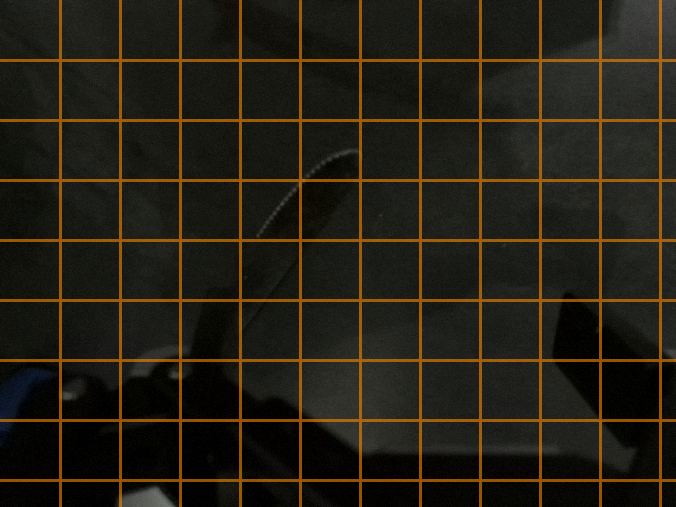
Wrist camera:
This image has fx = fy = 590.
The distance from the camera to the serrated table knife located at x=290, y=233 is 219 millimetres.
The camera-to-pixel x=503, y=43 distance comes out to 174 millimetres.
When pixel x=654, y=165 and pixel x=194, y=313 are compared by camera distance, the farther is pixel x=194, y=313.
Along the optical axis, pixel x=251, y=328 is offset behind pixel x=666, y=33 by 80 millimetres.
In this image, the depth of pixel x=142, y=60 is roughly 198 millimetres.
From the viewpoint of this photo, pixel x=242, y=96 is 197 millimetres away.
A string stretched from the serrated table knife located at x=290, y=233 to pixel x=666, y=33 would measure 130 millimetres.
